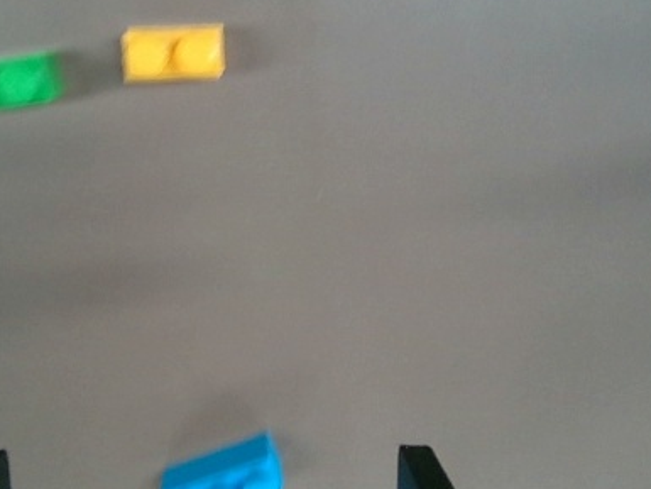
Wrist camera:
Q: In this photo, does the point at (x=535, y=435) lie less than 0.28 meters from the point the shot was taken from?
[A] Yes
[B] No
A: [B]
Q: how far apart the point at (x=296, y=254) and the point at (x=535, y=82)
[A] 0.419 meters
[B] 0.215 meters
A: [B]
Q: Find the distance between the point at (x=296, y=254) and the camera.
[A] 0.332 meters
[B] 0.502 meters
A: [B]
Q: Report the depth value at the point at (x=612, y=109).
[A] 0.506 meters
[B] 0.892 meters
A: [A]
